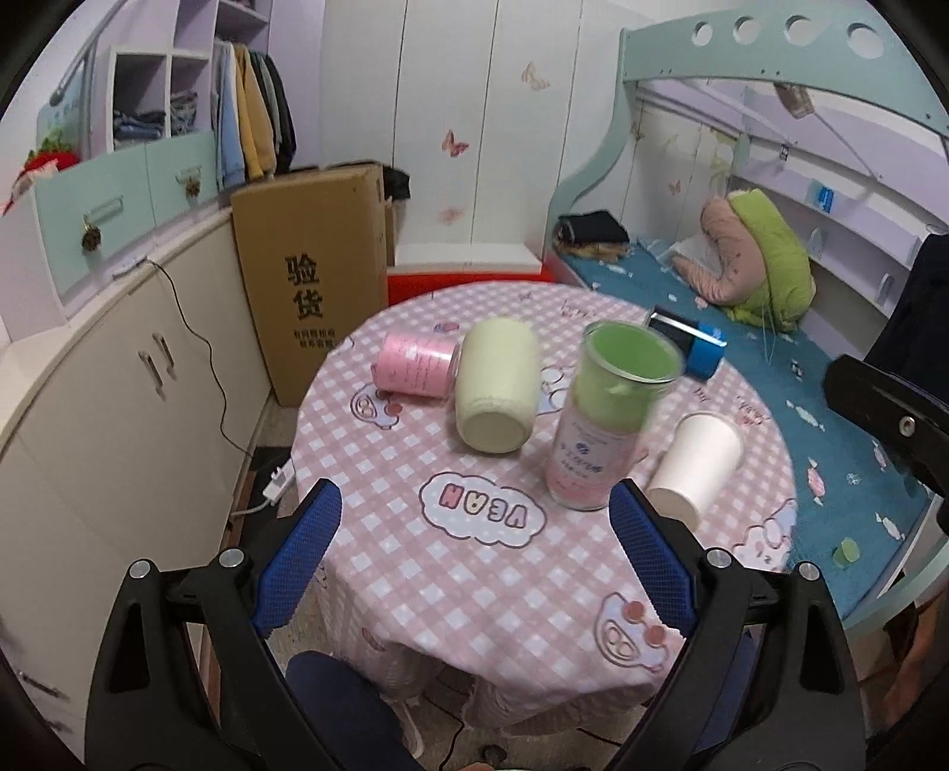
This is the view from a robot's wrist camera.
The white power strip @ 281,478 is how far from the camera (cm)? 100.2 centimetres
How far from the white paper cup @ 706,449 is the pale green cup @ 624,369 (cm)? 10.7 centimetres
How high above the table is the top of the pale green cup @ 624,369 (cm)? 13.2 centimetres
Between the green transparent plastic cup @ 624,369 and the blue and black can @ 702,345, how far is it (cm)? 24.9 centimetres
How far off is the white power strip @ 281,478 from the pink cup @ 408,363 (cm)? 92.9 centimetres
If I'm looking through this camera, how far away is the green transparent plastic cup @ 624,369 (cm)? 22.3 centimetres
